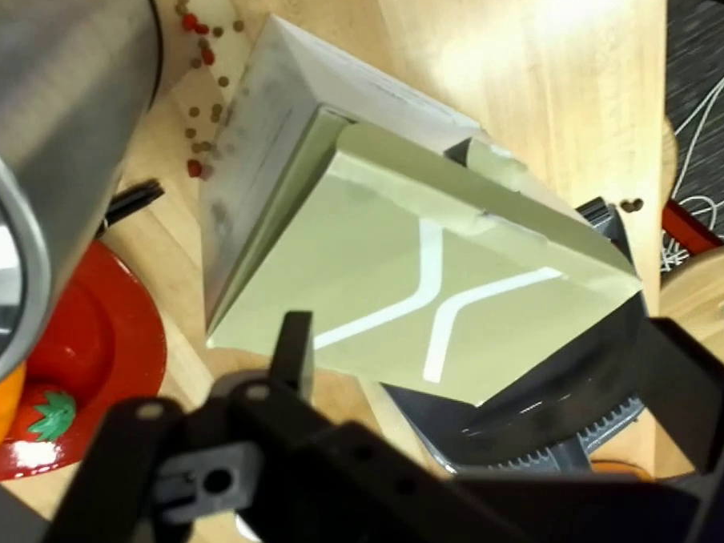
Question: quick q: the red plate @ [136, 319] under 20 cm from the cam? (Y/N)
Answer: N

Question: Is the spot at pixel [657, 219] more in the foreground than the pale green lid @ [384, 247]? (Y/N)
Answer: N

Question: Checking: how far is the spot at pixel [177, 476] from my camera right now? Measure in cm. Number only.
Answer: 10.5

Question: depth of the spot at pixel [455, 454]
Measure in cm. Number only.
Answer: 53.0

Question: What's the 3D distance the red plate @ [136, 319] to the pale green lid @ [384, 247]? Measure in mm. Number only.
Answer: 241

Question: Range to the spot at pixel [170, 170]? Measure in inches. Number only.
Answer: 14.4

